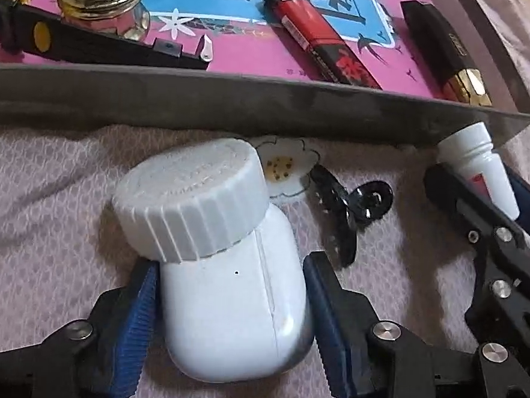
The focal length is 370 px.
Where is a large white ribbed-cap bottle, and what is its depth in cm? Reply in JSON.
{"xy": [232, 292], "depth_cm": 9.7}
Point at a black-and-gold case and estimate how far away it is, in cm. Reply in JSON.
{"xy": [448, 51], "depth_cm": 17.4}
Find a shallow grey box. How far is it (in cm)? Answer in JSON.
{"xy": [182, 106], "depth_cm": 12.8}
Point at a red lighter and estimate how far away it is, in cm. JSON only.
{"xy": [321, 39], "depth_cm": 16.0}
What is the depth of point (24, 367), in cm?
6.4
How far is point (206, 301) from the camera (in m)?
0.096
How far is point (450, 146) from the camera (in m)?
0.144
